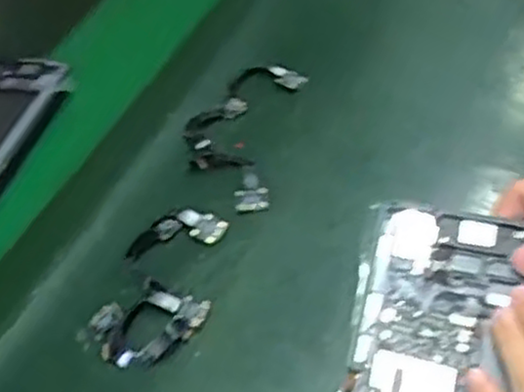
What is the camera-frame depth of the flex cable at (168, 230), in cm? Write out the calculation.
Edge pixels: (131, 243), (228, 224)
Real span parallel to the image plane ≈ 7.1 cm
Span in pixels = √((228 − 131)² + (243 − 224)²) = 99 px
Focal length ≈ 730 px
Depth = focal length × real span ÷ span in pixels = 730 × 7.1 ÷ 99 = 52.4 cm
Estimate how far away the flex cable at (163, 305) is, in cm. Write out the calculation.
Edge pixels: (103, 360), (208, 300)
Real span parallel to the image plane ≈ 8.0 cm
Span in pixels = √((208 − 103)² + (360 − 300)²) = 121 px
Depth = focal length × real span ÷ span in pixels = 730 × 8.0 ÷ 121 = 48.3 cm
